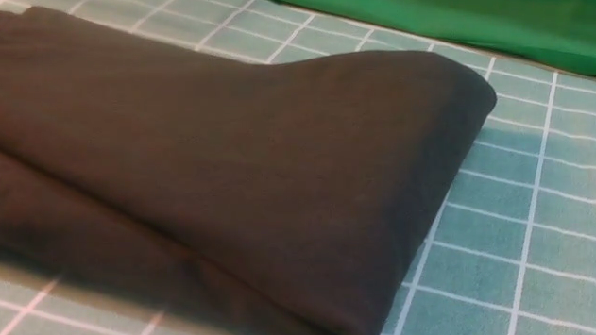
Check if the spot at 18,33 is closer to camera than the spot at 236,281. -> No.
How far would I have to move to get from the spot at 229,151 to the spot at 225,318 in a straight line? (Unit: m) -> 0.091
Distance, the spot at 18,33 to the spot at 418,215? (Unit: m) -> 0.311
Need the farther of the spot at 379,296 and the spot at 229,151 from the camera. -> spot at 229,151
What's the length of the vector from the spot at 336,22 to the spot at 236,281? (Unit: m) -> 0.356
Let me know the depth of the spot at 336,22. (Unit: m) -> 0.646
